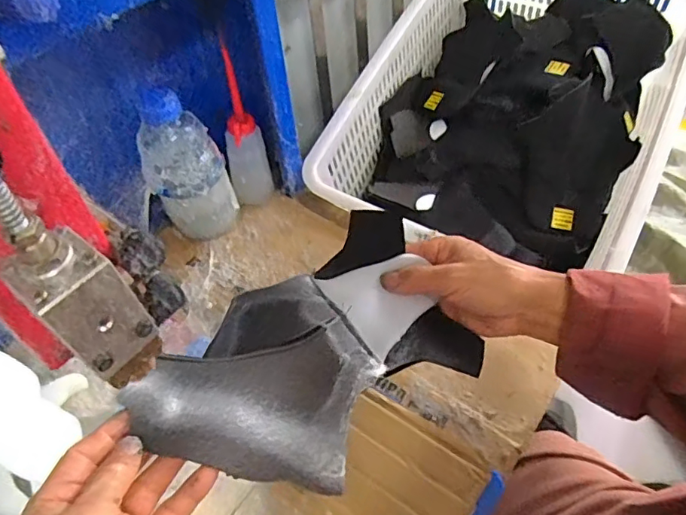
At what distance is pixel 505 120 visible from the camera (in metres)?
0.808

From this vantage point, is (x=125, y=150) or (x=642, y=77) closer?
(x=125, y=150)

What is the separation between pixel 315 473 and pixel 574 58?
72.4 centimetres

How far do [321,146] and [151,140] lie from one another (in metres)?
0.236

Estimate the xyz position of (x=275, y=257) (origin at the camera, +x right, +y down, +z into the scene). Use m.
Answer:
(-0.079, 0.000, 0.634)

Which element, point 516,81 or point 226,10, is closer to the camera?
point 226,10

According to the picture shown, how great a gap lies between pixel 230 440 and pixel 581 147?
664 mm

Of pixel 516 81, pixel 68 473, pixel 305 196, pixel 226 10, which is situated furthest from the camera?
pixel 516 81

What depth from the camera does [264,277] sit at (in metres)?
0.618

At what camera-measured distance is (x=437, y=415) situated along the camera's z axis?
498mm

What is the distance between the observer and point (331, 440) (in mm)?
378

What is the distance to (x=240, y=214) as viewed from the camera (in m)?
0.676

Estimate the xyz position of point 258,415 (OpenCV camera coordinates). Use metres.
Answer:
(-0.057, 0.107, 0.366)

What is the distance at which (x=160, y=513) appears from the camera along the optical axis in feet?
1.061

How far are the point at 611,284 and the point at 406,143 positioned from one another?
503 millimetres

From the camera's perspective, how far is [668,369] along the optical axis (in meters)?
0.375

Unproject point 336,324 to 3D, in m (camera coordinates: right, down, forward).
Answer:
(-0.004, 0.052, 0.415)

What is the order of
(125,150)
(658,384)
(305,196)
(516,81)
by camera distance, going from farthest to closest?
(516,81), (305,196), (125,150), (658,384)

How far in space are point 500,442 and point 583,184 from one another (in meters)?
0.459

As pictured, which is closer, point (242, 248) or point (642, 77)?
point (242, 248)

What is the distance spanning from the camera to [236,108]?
2.034 ft

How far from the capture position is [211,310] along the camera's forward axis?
1.955 ft

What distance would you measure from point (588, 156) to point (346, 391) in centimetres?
58.2
